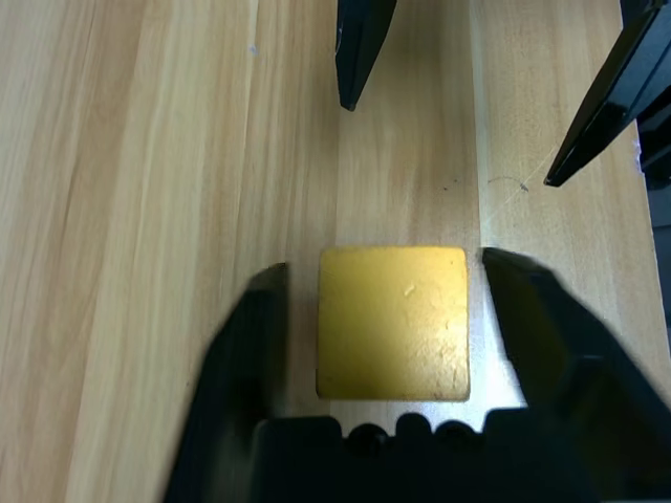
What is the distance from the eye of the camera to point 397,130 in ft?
0.814

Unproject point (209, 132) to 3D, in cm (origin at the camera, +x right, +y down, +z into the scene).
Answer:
(-7.9, -7.5, 25.8)

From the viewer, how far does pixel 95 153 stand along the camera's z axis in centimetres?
26.0

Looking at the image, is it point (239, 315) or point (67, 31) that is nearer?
point (239, 315)

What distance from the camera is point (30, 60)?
279 millimetres

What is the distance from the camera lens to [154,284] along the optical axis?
238 millimetres

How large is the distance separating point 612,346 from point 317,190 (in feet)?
0.609

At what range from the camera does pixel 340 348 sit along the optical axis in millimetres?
107

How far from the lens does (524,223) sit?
0.751 ft

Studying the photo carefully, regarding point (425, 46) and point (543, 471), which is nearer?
point (543, 471)

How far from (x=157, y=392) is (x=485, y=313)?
18.2 centimetres

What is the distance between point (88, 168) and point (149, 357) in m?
0.126

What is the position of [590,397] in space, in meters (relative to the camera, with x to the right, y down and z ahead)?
(0.048, 0.028, 0.078)

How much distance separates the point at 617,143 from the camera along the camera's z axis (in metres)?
0.235

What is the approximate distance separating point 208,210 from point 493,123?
0.176 m

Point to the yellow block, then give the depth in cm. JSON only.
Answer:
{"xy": [393, 322], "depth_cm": 10.7}

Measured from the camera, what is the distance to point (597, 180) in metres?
0.231
